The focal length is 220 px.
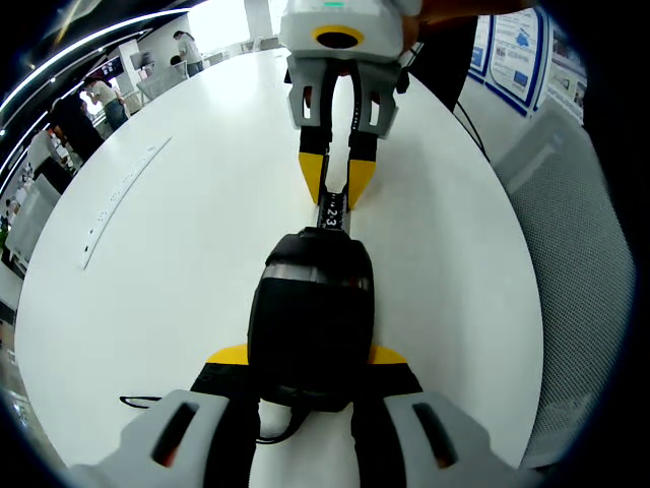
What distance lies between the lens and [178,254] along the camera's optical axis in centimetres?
17.5

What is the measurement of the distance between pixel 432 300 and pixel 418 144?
0.718 ft

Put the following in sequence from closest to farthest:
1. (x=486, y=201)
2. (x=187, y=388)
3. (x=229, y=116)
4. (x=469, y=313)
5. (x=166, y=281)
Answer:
(x=187, y=388) → (x=469, y=313) → (x=166, y=281) → (x=486, y=201) → (x=229, y=116)

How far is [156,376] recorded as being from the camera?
11.4cm

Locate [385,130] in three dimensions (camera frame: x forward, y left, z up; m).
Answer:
(0.144, -0.054, 0.089)

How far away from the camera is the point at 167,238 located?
185 millimetres

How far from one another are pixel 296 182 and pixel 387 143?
13.9cm

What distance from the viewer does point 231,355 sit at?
3.36 inches

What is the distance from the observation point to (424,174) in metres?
0.219

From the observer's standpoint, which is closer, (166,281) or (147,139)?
(166,281)

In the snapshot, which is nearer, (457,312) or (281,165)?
(457,312)

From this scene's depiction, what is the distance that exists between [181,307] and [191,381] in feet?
0.204

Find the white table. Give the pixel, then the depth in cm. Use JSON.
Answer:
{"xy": [183, 255], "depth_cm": 17.3}

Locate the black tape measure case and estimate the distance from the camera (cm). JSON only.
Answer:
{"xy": [310, 314], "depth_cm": 7.2}

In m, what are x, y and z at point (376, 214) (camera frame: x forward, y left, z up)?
(0.189, -0.055, 0.028)

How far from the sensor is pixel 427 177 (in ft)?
0.709

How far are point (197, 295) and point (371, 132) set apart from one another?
0.191 m

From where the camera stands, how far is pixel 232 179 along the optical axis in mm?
223

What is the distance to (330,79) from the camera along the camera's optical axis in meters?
0.132
